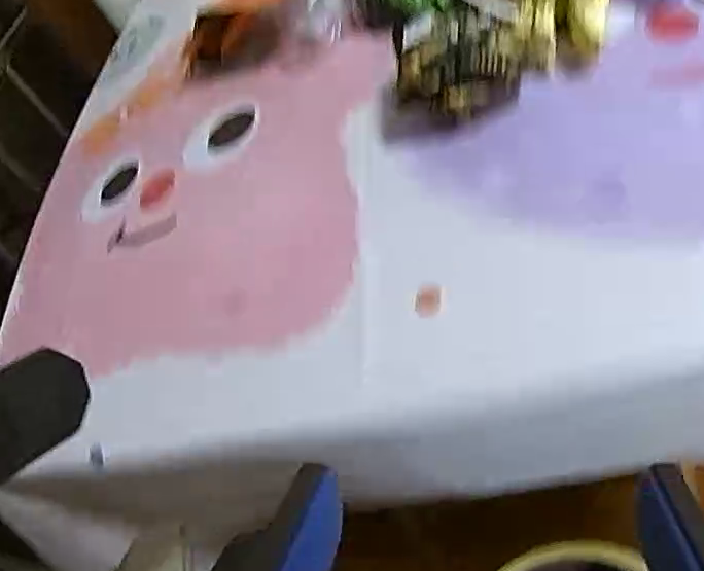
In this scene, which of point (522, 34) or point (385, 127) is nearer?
point (522, 34)

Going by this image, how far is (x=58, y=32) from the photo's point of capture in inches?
32.79

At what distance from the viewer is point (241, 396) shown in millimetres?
311

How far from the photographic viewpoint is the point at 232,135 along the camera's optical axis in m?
0.439

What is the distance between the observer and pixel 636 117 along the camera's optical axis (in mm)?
291

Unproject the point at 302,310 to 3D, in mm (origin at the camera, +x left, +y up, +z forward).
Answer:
(26, -12, 322)

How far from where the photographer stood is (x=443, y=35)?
31.0 centimetres

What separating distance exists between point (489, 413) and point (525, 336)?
0.118 feet

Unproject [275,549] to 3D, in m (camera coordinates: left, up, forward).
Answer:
(0.014, -0.042, 0.094)

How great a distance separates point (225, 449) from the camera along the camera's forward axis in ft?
0.999

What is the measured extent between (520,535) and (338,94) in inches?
26.55

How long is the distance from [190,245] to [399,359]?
7.01 inches

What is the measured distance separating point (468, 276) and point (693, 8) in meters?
0.226

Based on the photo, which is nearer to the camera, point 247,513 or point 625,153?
point 625,153

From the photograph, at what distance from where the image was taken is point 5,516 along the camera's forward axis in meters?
0.421

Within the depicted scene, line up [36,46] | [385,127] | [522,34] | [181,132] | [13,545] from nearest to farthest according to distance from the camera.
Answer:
[522,34] < [385,127] < [181,132] < [13,545] < [36,46]

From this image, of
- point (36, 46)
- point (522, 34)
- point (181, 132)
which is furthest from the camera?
point (36, 46)

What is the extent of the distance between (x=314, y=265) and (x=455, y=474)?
13.2cm

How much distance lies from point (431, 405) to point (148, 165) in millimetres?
321

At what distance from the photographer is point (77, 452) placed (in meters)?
0.348

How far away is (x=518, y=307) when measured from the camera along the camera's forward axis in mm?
267

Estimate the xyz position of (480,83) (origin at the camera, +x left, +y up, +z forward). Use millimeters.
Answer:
(-63, 105, 311)

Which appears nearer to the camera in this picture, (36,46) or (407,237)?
(407,237)
